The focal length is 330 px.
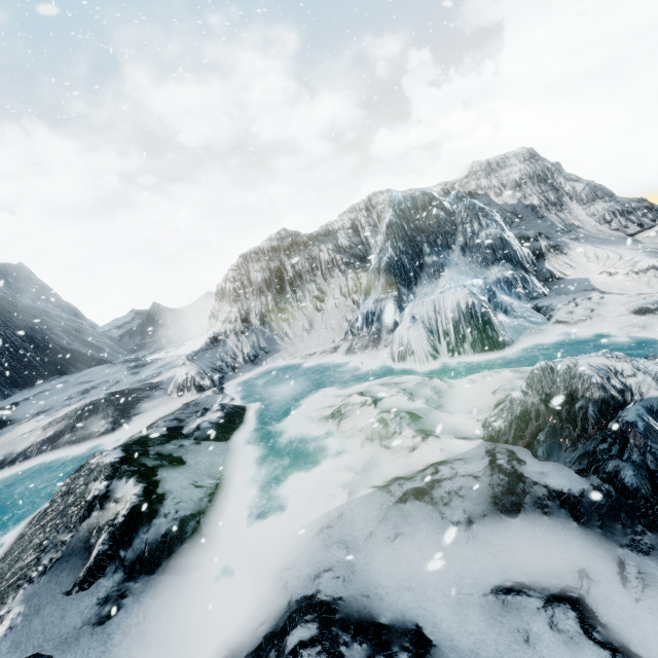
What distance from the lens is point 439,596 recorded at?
2980mm

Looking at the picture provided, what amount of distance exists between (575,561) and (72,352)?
32.9 meters

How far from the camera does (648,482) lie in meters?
3.07

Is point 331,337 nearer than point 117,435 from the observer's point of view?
No

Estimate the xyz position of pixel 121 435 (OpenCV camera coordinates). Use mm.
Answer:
(-6149, 3159, 9766)

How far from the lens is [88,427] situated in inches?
416

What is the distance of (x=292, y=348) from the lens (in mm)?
13289

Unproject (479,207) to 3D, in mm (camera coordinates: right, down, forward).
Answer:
(6127, -4956, 13383)

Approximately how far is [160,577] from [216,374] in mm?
8088

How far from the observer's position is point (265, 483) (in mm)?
5734

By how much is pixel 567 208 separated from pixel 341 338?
11313 millimetres

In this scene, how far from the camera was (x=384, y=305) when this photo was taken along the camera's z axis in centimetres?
1182

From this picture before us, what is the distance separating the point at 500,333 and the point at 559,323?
172 centimetres

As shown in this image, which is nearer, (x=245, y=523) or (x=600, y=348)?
(x=245, y=523)

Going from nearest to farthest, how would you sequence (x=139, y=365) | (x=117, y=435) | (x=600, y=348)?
(x=600, y=348) → (x=117, y=435) → (x=139, y=365)

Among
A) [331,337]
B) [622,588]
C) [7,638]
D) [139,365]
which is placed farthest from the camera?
[139,365]

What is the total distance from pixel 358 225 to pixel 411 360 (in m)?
11.3

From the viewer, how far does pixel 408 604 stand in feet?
9.77

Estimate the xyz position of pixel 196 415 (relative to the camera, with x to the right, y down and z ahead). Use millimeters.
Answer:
(-3294, 2166, 8203)

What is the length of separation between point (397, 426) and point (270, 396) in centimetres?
529

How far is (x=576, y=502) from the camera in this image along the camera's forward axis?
132 inches

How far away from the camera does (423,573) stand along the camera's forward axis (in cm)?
325

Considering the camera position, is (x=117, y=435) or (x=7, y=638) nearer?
(x=7, y=638)
